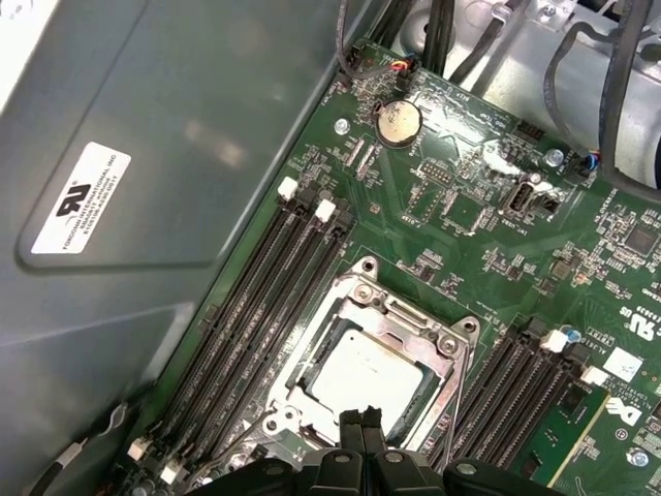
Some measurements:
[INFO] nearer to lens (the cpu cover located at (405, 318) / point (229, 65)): Point (229, 65)
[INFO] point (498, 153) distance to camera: 19 cm
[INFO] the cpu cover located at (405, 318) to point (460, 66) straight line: 13 cm
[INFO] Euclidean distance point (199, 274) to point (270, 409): 8 cm
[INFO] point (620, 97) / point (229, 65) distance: 13 cm
